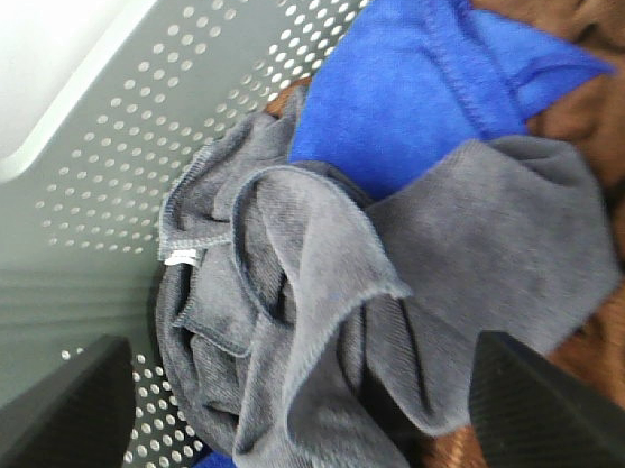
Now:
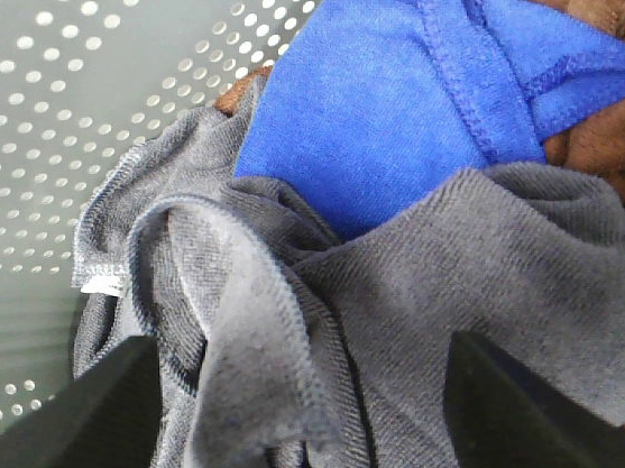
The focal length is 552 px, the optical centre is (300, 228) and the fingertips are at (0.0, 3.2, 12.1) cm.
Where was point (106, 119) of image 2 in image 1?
[187, 123]
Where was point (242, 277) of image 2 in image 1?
[323, 217]
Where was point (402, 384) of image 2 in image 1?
[435, 295]
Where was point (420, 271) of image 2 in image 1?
[443, 210]
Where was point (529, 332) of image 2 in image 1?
[522, 247]
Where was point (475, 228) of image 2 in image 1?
[480, 177]
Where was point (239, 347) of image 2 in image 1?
[330, 256]
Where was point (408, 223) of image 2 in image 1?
[433, 177]
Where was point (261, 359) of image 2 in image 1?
[349, 259]
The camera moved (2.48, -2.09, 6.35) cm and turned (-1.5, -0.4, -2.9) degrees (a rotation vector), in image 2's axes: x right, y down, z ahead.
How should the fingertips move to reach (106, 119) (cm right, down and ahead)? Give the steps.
Match in image 1: (187, 123)
Lens distortion: small
With the camera's turn undone = (187, 123) rotated by (1.5, 0.4, 2.9) degrees = (196, 103)
Shift in x = 196 − 106 = 90 px
Pixels from centre = 196 − 300 = -104 px
Depth = (focal length × move right − pixels from centre × move ahead) ÷ shift = (552 × 2.48 − (-104) × 6.35) ÷ 90 = (1368.96 − (-660.4)) ÷ 90 = 2029.36 ÷ 90 = 22.5 cm
Right of the camera = (x − centre x) × depth ÷ focal length = (106 − 300) × 22.5 ÷ 552 = -7.9 cm
Down from the camera = (y − centre y) × depth ÷ focal length = (119 − 228) × 22.5 ÷ 552 = -4.4 cm
From the fingertips = (right, down, depth) − fingertips = (-7.9, -4.4, 22.5) − (0.0, 3.2, 12.1) = (-7.9, -7.6, 10.4) cm
Would closing now pinch that exact spot? no
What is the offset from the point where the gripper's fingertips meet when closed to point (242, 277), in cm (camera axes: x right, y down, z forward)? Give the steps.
Match in image 1: (323, 217)
Lens distortion: small
With the camera's turn undone = (323, 217) rotated by (1.5, 0.4, 2.9) degrees = (328, 204)
Shift in x = 328 − 242 = 86 px
Pixels from centre = 328 − 300 = 28 px
Depth = (focal length × move right − pixels from centre × move ahead) ÷ shift = (552 × 2.48 − 28 × 6.35) ÷ 86 = (1368.96 − 177.8) ÷ 86 = 1191.16 ÷ 86 = 13.9 cm
Right of the camera = (x − centre x) × depth ÷ focal length = (242 − 300) × 13.9 ÷ 552 = -1.5 cm
Down from the camera = (y − centre y) × depth ÷ focal length = (277 − 228) × 13.9 ÷ 552 = 1.2 cm
From the fingertips = (right, down, depth) − fingertips = (-1.5, 1.2, 13.9) − (0.0, 3.2, 12.1) = (-1.5, -2.0, 1.8) cm
Would closing now pinch that exact spot? no
